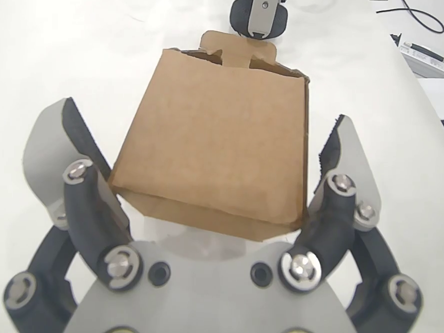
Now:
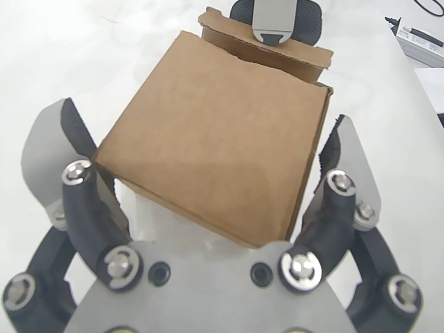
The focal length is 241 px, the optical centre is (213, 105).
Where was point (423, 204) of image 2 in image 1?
[424, 181]
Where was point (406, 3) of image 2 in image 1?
[406, 20]
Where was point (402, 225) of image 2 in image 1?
[405, 198]
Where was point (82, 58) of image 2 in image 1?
[108, 47]
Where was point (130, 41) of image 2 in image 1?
[152, 34]
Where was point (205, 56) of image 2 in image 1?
moved
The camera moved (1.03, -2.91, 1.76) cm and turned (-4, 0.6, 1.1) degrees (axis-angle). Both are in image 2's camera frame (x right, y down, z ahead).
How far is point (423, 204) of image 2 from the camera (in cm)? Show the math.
Match in image 1: (424, 181)
Lens distortion: too large to triangulate
Estimated depth ≈ 16.5 cm
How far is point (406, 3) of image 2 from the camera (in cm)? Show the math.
Match in image 1: (406, 20)
Lens distortion: too large to triangulate
Estimated depth ≈ 119.9 cm
